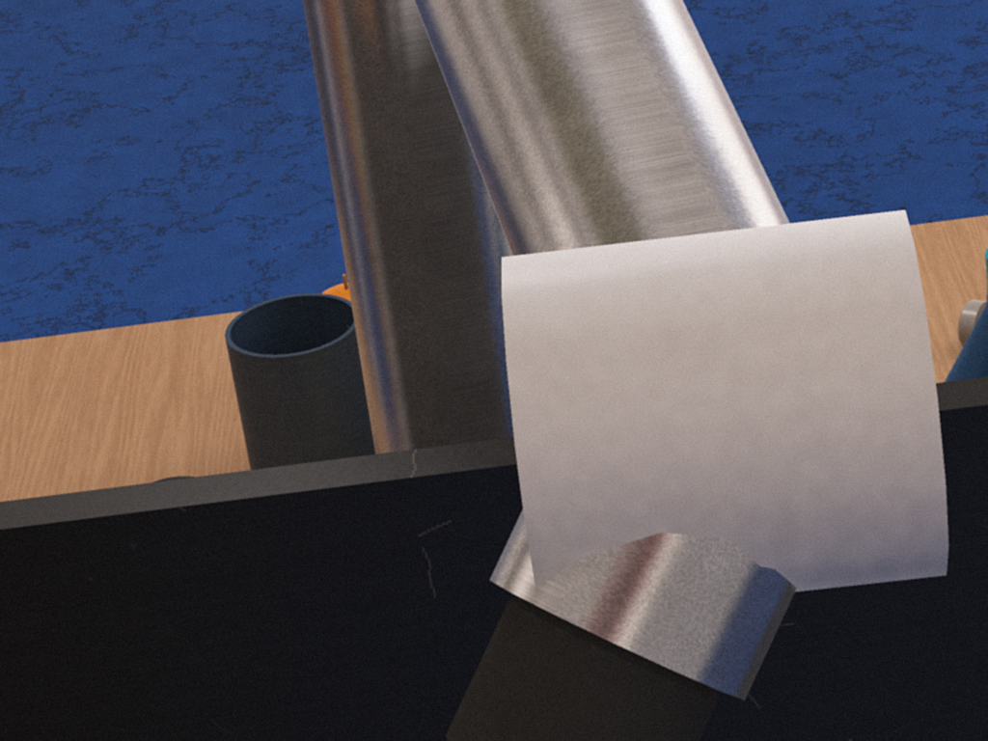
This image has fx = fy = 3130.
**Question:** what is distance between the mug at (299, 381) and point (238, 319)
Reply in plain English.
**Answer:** Looks like 0.07 m.

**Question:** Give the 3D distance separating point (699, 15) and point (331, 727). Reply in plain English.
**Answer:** Just about 3.60 m.

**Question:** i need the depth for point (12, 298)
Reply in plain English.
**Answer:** About 4.11 m.

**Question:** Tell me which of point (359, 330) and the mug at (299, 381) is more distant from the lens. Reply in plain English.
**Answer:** I think the mug at (299, 381).

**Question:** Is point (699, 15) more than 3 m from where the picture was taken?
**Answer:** yes

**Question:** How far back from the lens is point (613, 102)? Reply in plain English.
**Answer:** Approximately 0.92 m.

